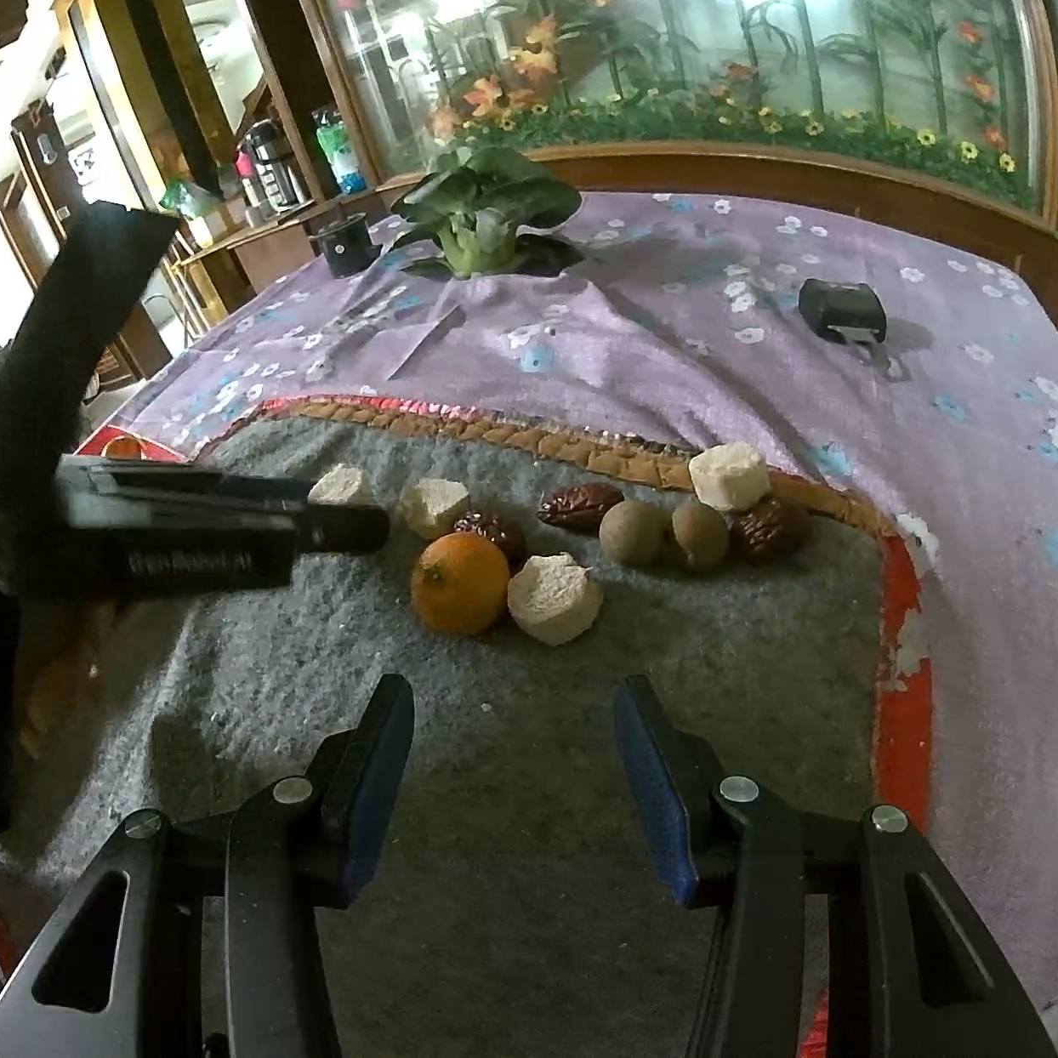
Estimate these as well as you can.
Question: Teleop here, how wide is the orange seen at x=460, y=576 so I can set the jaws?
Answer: Just about 3.1 centimetres.

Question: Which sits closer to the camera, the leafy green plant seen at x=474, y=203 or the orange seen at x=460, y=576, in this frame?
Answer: The orange is closest.

